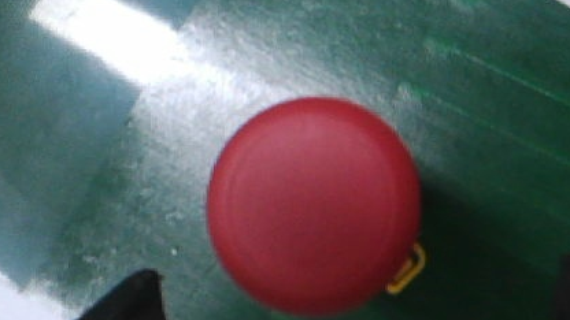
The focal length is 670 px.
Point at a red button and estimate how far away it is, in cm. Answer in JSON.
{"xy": [314, 192], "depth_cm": 12.3}
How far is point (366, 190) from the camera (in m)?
0.12
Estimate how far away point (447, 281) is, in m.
0.19
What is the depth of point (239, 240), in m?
0.12
